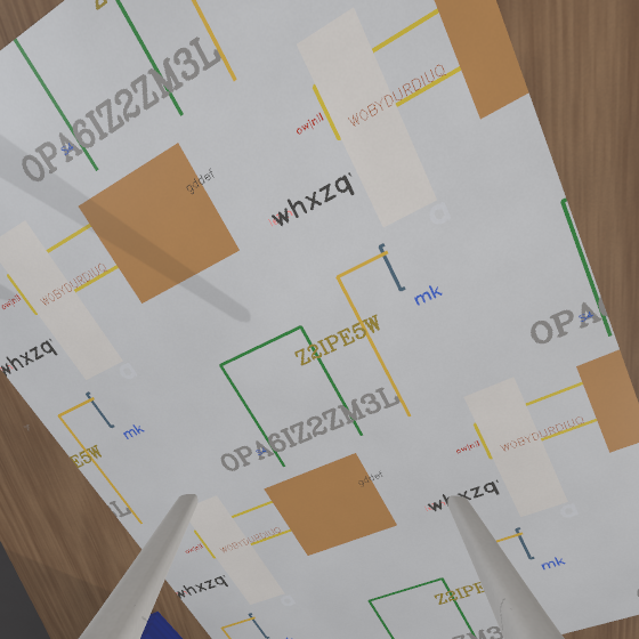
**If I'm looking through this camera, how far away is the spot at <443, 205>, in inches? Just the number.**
5

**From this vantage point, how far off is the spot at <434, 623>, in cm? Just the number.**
19

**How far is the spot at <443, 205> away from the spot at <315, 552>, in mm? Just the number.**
151

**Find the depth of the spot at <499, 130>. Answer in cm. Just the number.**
12

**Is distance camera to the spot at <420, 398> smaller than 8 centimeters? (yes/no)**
No

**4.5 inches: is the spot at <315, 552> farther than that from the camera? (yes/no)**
Yes

